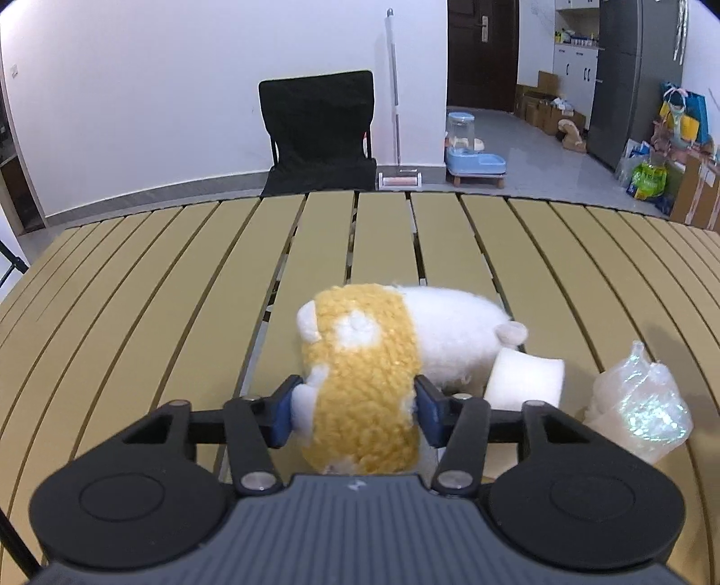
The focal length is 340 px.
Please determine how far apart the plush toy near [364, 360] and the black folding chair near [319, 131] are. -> About 102 cm
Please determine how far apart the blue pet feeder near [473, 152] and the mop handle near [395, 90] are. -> About 51 cm
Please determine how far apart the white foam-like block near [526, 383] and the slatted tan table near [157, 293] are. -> About 30 cm
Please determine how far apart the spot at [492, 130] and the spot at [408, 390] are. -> About 311 cm
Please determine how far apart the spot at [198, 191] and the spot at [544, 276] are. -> About 181 cm
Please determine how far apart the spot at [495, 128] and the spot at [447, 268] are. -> About 303 cm
